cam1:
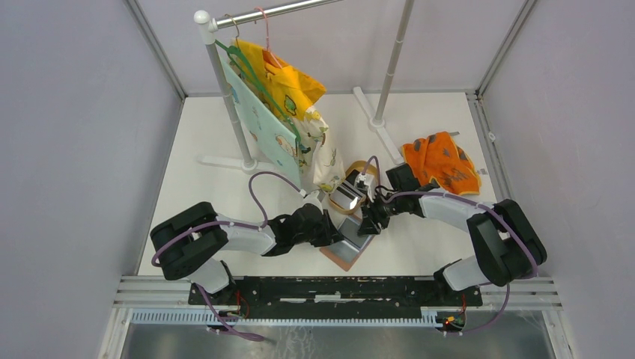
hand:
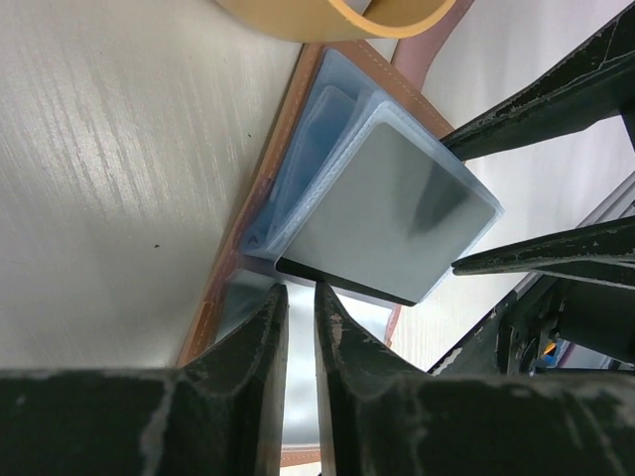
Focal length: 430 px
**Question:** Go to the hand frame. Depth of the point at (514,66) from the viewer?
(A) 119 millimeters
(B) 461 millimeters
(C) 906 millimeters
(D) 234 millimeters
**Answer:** D

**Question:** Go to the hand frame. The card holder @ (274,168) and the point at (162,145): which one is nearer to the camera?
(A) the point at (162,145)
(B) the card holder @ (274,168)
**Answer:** A

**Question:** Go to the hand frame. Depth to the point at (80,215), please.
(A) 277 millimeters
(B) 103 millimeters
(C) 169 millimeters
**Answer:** B

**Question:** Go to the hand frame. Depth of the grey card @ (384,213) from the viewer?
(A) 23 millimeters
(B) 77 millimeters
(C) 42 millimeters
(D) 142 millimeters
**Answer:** D

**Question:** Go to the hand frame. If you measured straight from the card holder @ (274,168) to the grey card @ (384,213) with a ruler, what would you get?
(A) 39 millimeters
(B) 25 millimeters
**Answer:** A

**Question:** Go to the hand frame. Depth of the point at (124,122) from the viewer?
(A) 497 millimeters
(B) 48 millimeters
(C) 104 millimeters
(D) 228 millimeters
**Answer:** C

